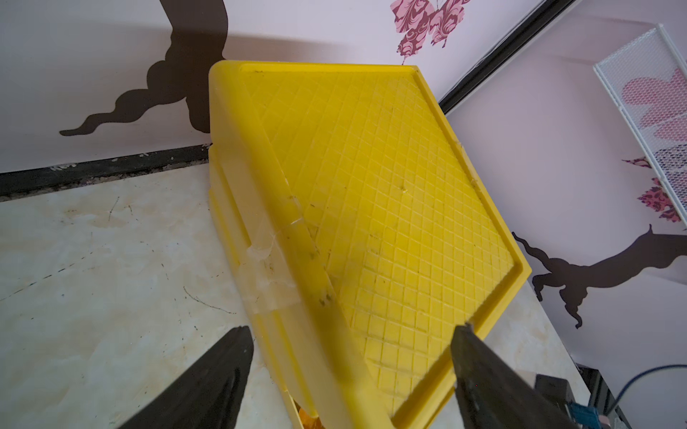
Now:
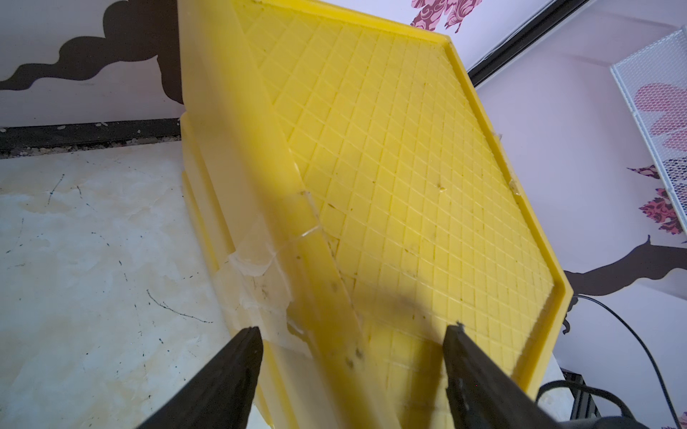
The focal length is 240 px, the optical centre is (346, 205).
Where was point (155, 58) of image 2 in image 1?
[184, 99]
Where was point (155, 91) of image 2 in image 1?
[184, 124]
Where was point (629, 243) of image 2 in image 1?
[631, 234]
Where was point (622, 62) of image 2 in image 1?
[604, 60]
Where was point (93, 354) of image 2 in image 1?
[145, 337]
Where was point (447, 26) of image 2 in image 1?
[433, 43]
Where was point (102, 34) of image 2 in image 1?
[146, 86]
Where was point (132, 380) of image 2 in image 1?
[175, 358]
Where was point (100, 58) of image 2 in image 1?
[143, 104]
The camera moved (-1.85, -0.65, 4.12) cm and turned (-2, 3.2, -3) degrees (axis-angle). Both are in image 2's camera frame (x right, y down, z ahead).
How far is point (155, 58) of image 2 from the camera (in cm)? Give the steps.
Same point in image 1: (184, 99)
Lens distortion: small, but non-square pixels can throw off triangulation
Estimated depth ≈ 22.7 cm
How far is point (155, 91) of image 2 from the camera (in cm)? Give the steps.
Same point in image 1: (184, 124)
Lens distortion: small, but non-square pixels can throw off triangulation
Estimated depth ≈ 25.2 cm
